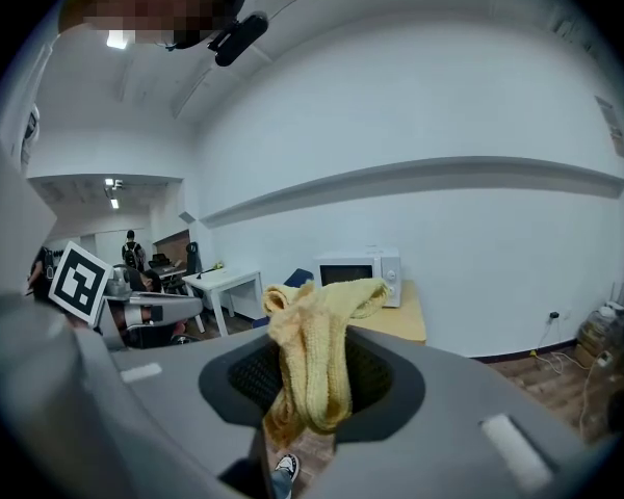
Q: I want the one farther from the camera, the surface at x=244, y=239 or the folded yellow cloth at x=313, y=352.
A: the surface at x=244, y=239
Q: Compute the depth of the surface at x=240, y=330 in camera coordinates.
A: About 180.3 centimetres from the camera.
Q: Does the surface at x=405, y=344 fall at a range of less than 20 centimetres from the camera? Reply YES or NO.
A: YES
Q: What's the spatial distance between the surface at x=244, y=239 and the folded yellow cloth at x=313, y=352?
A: Just about 189.6 centimetres.
